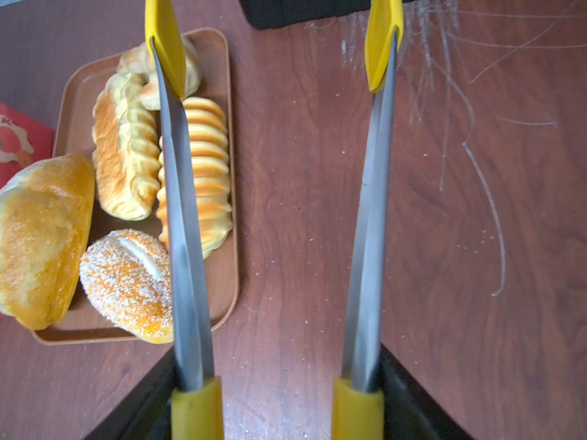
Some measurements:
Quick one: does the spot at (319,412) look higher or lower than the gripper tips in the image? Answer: Lower.
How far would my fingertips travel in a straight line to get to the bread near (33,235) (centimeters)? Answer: About 20.9cm.
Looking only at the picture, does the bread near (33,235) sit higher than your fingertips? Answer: Yes.
